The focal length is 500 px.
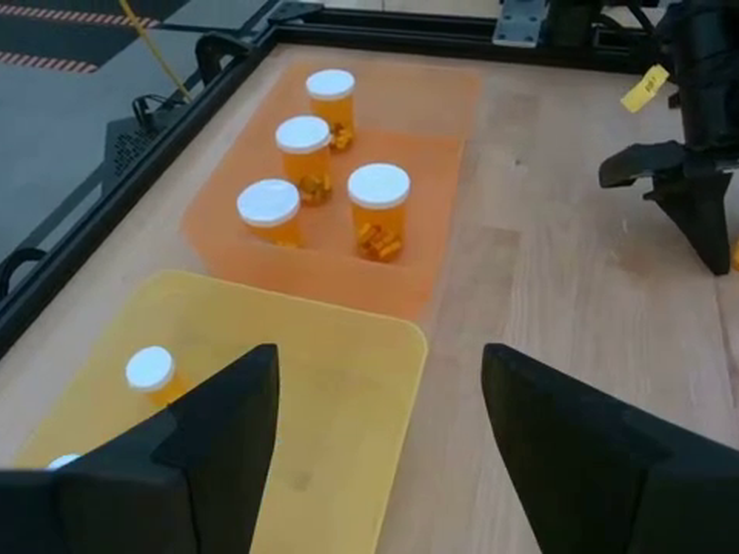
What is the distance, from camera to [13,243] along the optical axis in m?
1.633

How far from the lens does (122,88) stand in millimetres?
2258

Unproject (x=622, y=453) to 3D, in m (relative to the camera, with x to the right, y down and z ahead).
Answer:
(0.032, 0.022, 0.064)

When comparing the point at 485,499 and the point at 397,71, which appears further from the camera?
the point at 397,71

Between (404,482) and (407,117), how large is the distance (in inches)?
14.08

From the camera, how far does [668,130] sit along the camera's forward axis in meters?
0.503

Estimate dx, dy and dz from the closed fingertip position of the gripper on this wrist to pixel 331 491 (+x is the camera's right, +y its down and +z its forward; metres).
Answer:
(-0.025, 0.105, 0.177)

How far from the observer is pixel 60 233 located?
1657 mm

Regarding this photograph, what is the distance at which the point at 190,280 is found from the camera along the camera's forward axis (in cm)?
31.6

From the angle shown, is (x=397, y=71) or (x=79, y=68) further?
(x=79, y=68)

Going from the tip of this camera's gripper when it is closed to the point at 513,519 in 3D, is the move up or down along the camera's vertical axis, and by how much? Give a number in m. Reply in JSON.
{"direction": "down", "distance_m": 0.113}

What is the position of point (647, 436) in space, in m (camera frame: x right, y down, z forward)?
(0.036, 0.021, 0.067)

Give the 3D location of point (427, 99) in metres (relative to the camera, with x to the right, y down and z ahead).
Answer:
(0.055, -0.172, 0.487)

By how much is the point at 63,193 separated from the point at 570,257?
193.0 cm

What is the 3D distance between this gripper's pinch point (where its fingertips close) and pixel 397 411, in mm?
220

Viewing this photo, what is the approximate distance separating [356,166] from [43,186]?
1.837 meters

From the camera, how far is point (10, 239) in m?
1.645

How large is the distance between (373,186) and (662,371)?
22.8cm

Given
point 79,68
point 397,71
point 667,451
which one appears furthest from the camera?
point 79,68

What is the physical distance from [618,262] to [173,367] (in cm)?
33.2

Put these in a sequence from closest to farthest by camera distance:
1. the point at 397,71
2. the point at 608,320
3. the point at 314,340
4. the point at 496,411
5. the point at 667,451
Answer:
the point at 667,451 < the point at 496,411 < the point at 314,340 < the point at 608,320 < the point at 397,71

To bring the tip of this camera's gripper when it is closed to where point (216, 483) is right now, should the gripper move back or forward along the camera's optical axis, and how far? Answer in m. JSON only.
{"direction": "back", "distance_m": 0.042}

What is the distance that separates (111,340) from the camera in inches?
11.75

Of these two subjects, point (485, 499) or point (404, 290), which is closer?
point (485, 499)

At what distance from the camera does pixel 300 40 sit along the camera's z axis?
647 millimetres

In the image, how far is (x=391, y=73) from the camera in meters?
0.478

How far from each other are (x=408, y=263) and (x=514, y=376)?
1.021 feet
